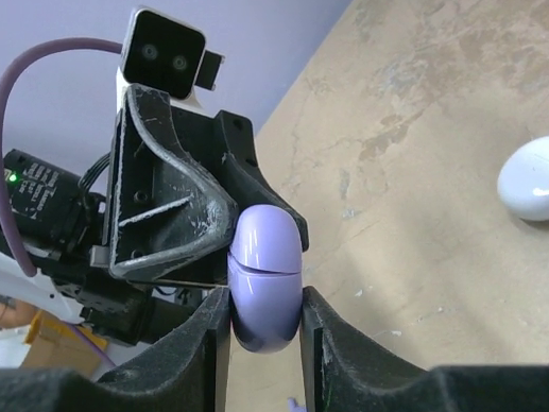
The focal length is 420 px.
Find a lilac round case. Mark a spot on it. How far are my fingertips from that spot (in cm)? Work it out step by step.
Where the fingertips would meet: pixel (266, 293), depth ≈ 15.0 cm
Lilac round case: pixel (266, 251), depth ≈ 12.6 cm
Ahead = object depth - fingertip depth = 12.6 - 15.0 = -2.4 cm
Right of the fingertips ≈ 0.0 cm
Down from the fingertips ≈ -1.5 cm
Straight-line distance = √(ahead² + right² + down²) = √((-2.4)² + 0.0² + (-1.5)²) = 2.8 cm
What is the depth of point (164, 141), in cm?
18.9
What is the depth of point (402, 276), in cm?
30.8
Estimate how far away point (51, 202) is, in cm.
25.8
